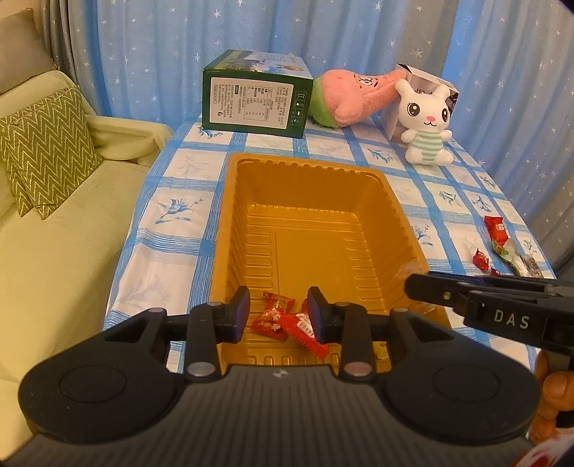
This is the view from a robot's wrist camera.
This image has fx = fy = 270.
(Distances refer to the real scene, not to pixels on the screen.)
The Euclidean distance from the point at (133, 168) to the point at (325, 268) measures 915mm.
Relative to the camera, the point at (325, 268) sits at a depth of 315mm.
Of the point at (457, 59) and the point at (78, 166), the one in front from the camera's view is the point at (457, 59).
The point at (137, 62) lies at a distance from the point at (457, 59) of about 1166mm.
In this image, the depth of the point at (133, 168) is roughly 921mm.
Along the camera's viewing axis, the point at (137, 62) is 817mm out.
